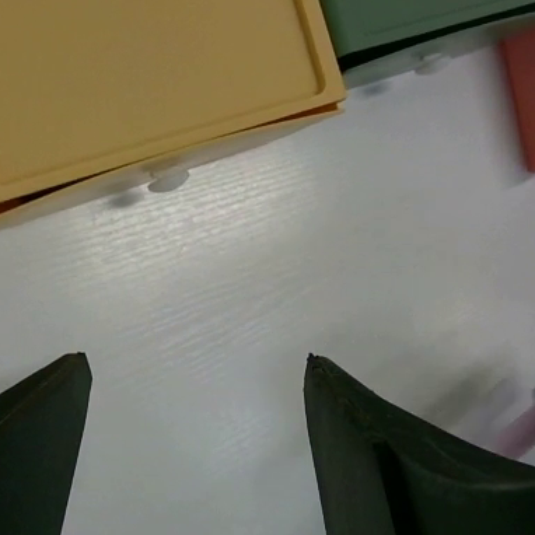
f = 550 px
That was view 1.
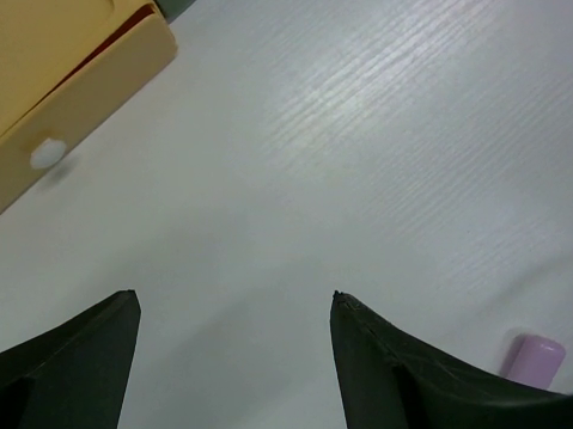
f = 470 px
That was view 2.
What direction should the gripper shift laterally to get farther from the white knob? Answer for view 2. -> Right
